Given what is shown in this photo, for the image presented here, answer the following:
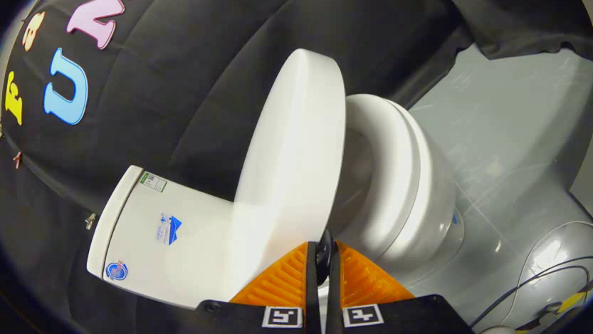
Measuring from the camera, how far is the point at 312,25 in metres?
0.607

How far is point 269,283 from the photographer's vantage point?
10.2cm

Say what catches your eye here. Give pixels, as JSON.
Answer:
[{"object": "seat", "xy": [388, 172]}, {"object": "lid", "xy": [292, 164]}]

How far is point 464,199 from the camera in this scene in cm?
54.8

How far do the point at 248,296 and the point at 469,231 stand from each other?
0.660 m

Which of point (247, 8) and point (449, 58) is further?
point (449, 58)

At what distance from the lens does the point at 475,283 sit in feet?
1.245

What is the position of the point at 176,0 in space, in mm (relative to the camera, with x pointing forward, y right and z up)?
(431, -396, 559)

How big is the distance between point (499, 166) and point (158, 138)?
1166 millimetres

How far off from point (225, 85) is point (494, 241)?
98.3 centimetres

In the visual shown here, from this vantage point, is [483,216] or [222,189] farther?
[222,189]

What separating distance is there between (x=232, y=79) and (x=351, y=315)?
0.769m

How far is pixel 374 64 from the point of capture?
0.750 meters

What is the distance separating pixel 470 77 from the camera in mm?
667

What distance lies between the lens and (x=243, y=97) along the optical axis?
29.08 inches

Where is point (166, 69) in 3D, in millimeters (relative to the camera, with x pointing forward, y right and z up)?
(595, -440, 347)

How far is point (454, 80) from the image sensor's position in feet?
2.433

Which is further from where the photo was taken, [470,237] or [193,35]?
[193,35]
